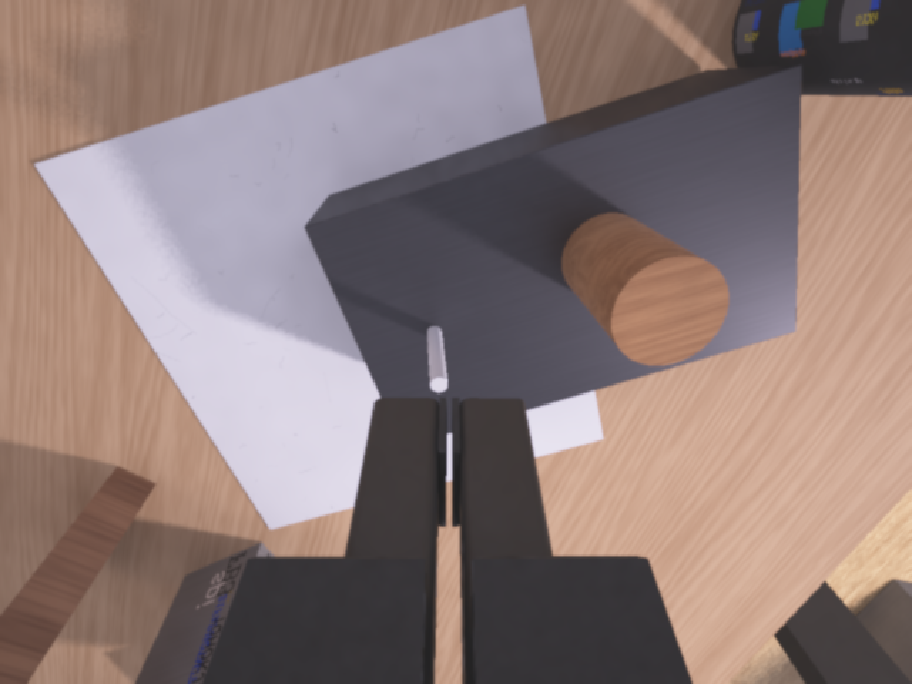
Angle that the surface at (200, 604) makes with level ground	90°
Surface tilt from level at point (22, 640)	90°
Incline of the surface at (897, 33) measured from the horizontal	90°
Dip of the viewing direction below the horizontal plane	63°
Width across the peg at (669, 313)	0.04 metres
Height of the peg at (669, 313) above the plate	0.06 metres
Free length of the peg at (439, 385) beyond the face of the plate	0.05 metres
